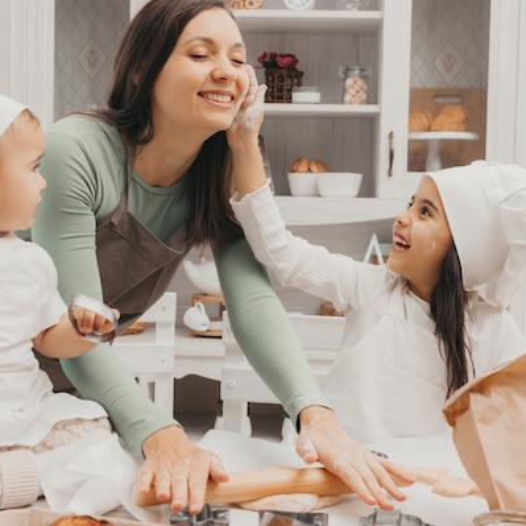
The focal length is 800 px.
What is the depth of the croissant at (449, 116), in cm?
273.8
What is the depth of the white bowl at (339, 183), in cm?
280.5
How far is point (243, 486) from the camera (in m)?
0.859
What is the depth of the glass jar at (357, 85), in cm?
282.4
